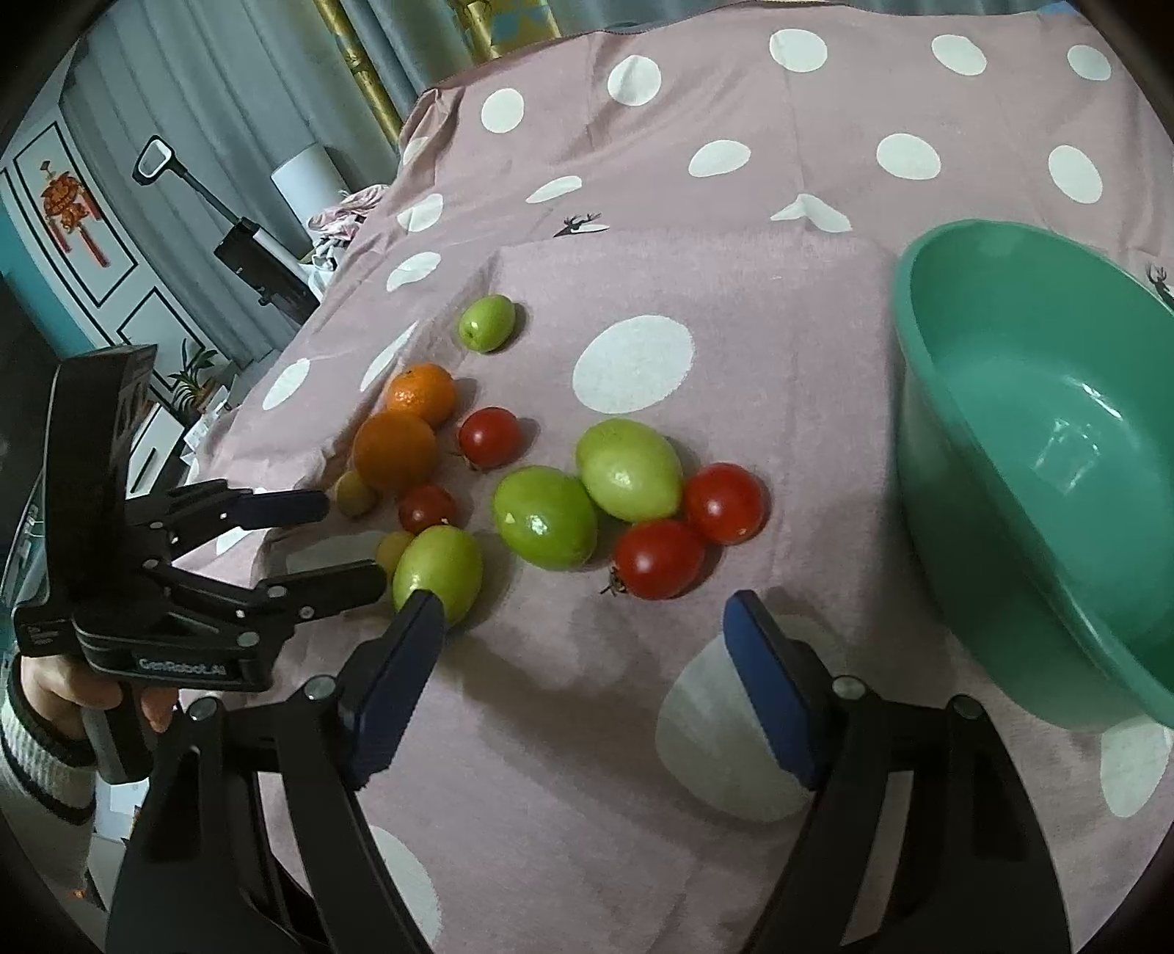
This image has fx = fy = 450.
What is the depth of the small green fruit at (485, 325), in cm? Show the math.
Physical span ≈ 4.2 cm
Opposite edges: (465, 346), (511, 300)
Span in the image = √((511 − 465)² + (346 − 300)²) = 65 px
Distance from the camera = focal length × physical span / span in the image = 450 × 4.2 / 65 = 29.1 cm
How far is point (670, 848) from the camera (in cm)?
8.9
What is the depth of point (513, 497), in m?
0.169
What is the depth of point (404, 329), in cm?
33.4
